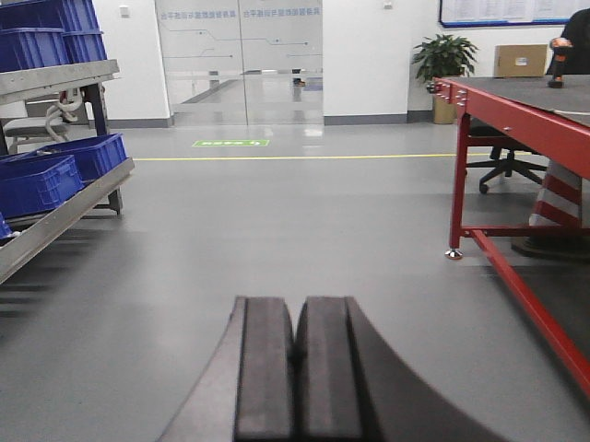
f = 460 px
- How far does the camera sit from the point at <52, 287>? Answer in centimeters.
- 201.1 cm
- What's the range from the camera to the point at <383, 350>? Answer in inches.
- 3.6 in
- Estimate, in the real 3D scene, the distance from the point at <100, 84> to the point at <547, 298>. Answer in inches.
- 94.4 in
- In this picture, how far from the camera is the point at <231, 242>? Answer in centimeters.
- 235.6 cm
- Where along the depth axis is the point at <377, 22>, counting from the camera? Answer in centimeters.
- 487.2 cm
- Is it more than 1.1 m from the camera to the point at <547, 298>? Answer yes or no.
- Yes
